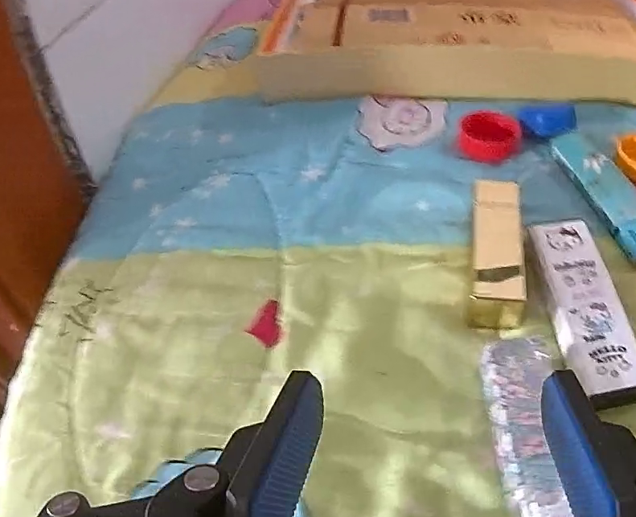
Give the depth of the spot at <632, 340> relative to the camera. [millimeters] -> That's 138 mm.
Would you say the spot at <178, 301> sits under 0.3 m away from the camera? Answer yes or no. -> yes
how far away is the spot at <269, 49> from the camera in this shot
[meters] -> Estimated at 0.275 m.
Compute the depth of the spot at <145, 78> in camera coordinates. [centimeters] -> It's about 31.3 cm away.
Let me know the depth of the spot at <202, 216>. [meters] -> I'd estimate 0.222 m.
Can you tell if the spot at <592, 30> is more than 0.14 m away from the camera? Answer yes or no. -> yes
